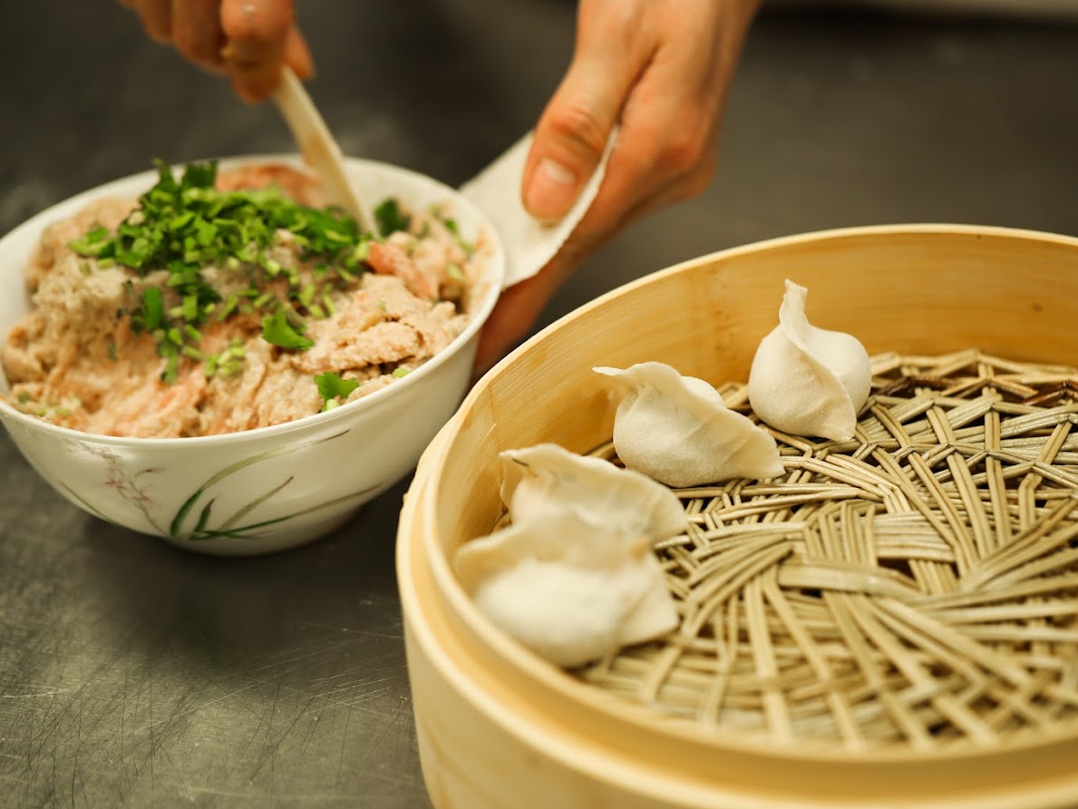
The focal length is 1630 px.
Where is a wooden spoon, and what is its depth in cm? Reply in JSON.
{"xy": [319, 147], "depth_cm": 65.8}
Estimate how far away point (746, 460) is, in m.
0.520
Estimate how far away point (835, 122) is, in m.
0.873
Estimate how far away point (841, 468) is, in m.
0.520
